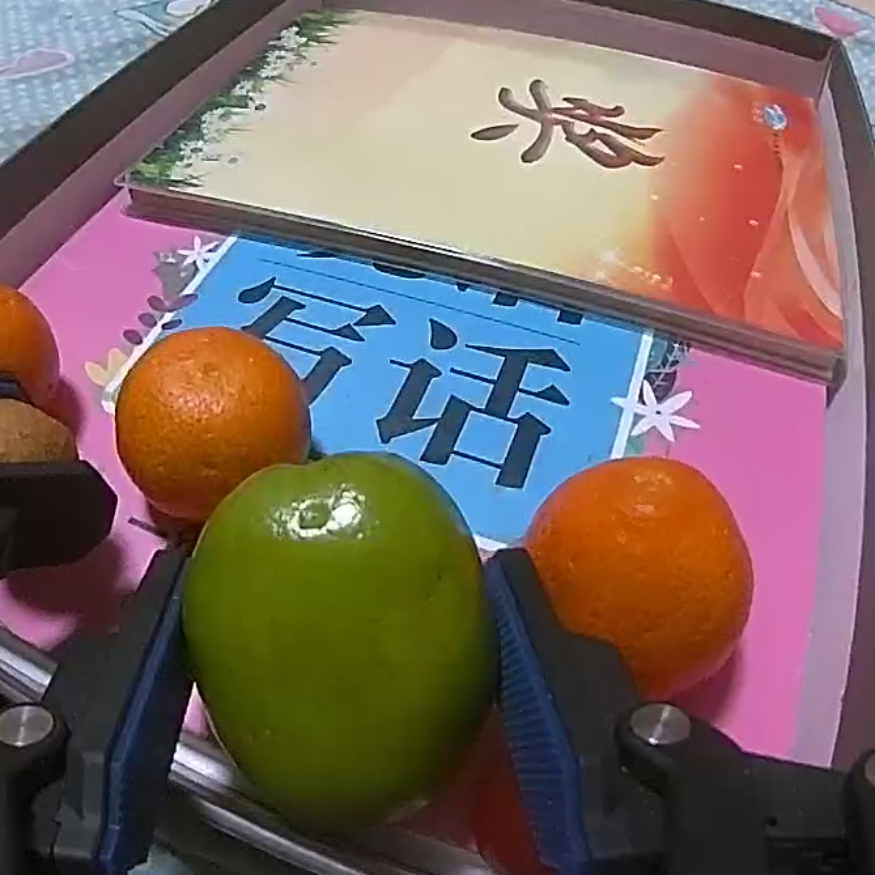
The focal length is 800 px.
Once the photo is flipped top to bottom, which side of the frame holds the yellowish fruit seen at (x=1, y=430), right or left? left
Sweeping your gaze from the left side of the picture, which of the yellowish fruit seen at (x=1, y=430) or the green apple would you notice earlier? the yellowish fruit
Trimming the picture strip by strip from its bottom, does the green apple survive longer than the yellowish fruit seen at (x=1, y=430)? no
